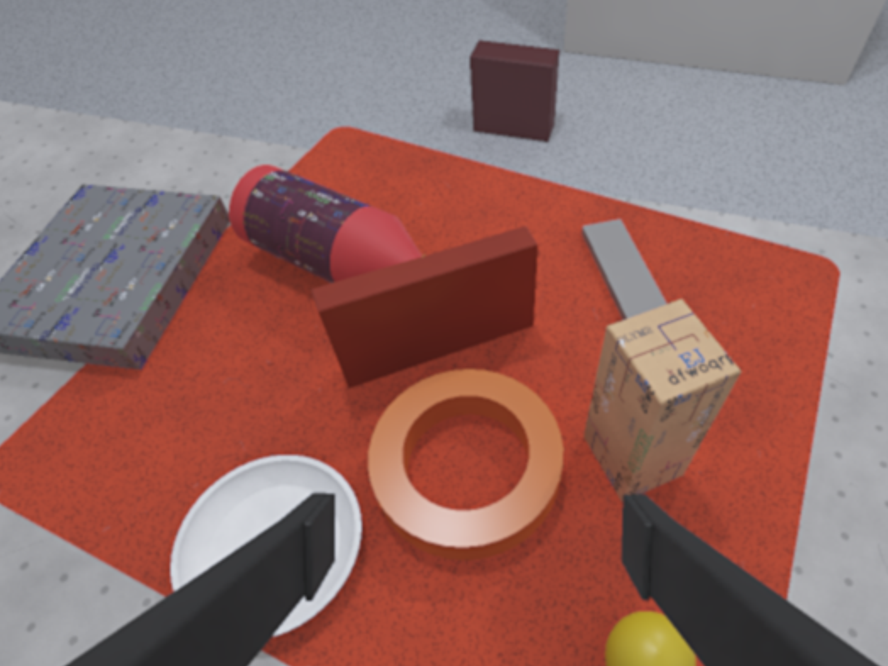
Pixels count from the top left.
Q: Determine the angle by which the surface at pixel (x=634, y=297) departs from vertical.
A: 90 degrees
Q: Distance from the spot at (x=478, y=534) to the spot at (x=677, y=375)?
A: 138 mm
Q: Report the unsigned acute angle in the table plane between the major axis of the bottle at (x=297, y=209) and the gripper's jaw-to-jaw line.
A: 31 degrees
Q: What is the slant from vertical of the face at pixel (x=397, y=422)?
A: 90 degrees
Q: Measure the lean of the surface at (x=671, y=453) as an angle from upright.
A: 0 degrees
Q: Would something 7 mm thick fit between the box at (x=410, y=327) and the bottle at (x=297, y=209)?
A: yes
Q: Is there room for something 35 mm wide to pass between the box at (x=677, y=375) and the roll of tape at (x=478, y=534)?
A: no
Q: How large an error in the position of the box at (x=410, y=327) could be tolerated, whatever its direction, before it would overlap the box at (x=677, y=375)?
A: 95 mm
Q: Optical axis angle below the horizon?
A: 52 degrees
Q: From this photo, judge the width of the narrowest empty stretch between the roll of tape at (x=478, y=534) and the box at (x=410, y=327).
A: 28 mm
